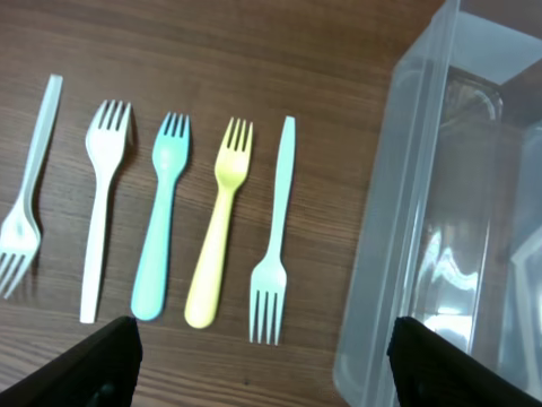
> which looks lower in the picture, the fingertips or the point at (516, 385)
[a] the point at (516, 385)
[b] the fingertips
a
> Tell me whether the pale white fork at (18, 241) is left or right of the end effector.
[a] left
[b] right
a
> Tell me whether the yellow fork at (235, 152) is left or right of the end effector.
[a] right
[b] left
b
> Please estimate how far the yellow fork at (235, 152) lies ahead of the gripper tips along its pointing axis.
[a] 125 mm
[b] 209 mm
b
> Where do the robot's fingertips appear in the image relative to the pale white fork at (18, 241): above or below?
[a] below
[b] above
a
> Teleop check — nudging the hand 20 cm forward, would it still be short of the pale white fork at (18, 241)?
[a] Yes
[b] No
b
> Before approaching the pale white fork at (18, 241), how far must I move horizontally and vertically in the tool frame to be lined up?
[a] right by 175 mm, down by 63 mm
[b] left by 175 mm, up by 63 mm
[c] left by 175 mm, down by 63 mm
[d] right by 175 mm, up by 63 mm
c
